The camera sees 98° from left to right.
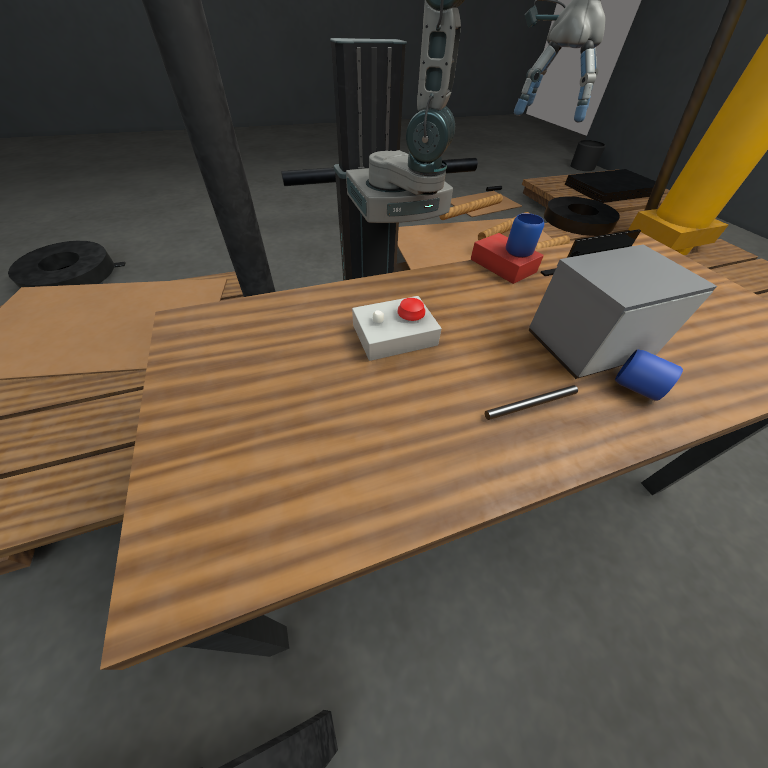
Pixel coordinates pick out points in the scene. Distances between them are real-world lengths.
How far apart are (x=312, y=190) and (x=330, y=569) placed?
12.828 ft

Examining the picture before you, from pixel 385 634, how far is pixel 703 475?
5.002 feet

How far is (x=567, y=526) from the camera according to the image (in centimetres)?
130.0

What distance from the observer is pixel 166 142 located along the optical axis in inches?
178.40

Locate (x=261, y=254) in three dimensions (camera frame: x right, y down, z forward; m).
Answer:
(-0.422, -0.446, 1.133)

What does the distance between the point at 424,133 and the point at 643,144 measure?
15.446ft

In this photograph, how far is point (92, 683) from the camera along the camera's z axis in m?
0.97

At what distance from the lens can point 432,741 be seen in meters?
0.91

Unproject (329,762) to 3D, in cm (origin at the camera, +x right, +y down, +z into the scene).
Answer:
(-14.6, 101.2, 87.9)

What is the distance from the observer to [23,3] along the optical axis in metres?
3.79

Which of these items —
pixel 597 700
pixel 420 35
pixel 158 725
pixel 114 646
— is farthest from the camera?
pixel 420 35

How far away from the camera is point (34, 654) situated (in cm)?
100.5

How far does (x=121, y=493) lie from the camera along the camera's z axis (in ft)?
3.79

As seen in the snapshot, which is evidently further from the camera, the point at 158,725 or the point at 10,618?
the point at 10,618

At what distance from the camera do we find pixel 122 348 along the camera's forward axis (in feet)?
5.28

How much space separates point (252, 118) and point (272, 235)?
12.728 feet

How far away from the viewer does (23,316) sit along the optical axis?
5.727 feet

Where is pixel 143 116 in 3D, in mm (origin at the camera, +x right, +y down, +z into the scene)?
(-3478, -3869, 4755)

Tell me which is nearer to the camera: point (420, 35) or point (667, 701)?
point (667, 701)

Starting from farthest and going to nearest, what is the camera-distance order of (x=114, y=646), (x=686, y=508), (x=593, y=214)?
(x=593, y=214)
(x=686, y=508)
(x=114, y=646)

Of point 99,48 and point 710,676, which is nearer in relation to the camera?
point 710,676

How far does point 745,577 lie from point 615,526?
1.431 ft

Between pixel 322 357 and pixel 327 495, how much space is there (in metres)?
0.34
